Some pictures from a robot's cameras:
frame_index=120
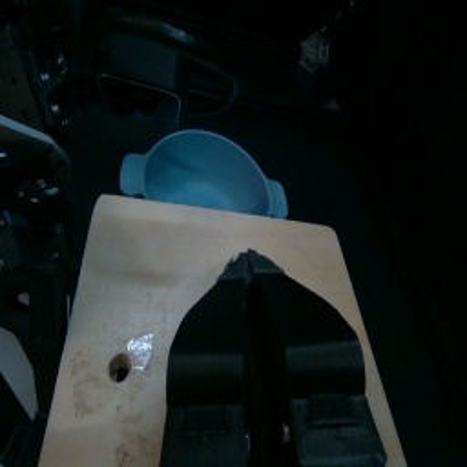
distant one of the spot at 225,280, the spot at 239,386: the spot at 225,280
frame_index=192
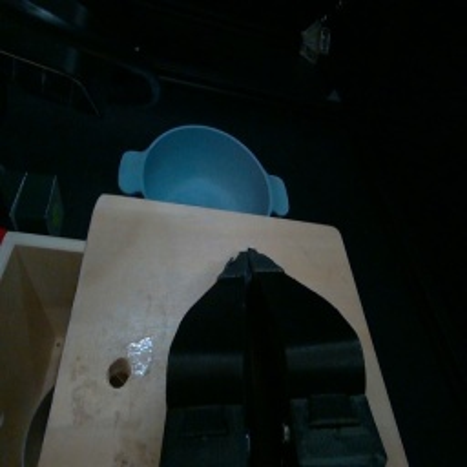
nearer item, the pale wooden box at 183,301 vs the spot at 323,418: the spot at 323,418
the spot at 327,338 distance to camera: 0.076 m
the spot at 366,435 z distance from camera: 0.067 m
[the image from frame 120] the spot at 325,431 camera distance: 0.067 m
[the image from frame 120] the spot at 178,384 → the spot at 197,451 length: 0.012 m
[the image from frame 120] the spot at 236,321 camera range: 0.085 m
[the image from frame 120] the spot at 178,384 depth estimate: 0.071 m
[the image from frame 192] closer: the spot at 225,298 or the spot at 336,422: the spot at 336,422
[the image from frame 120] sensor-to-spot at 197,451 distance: 0.065 m
